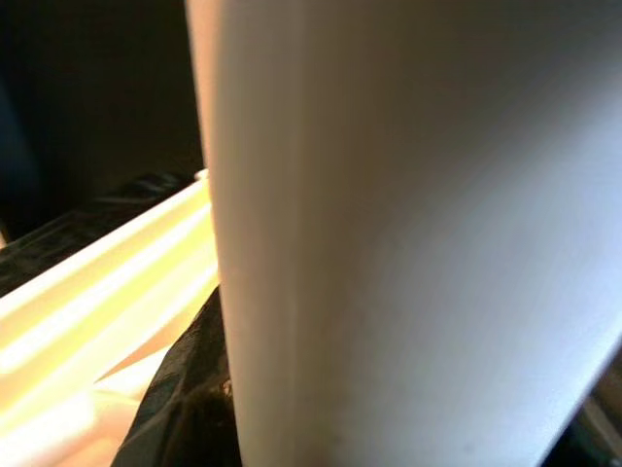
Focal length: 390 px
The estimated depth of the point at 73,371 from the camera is 8.1 inches.
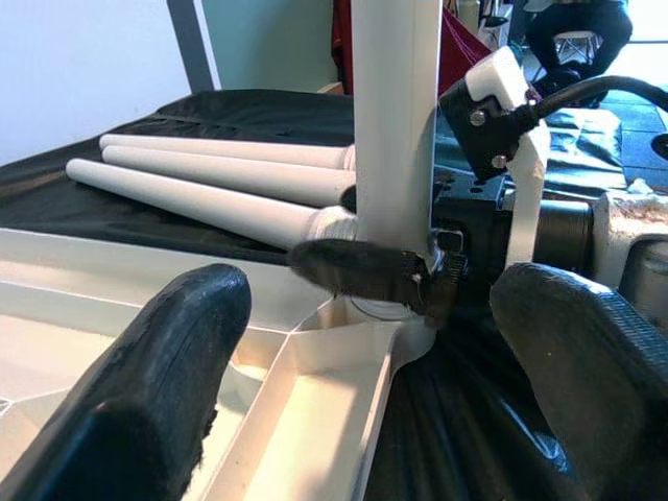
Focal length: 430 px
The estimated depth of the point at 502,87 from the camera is 6.0 inches.
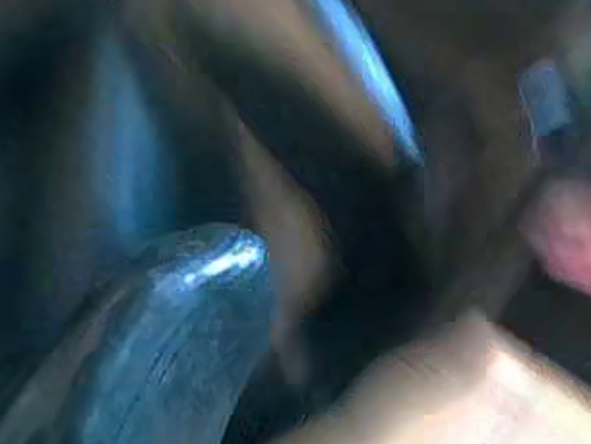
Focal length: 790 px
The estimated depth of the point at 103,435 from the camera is 2.7 inches.
